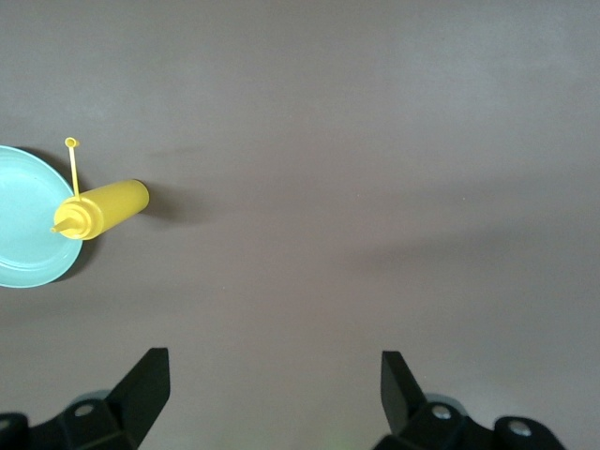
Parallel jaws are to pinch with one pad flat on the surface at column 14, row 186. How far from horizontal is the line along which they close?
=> 89 deg
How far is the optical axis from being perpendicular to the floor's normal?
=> 76 deg
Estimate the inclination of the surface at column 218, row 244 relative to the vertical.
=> 90 deg
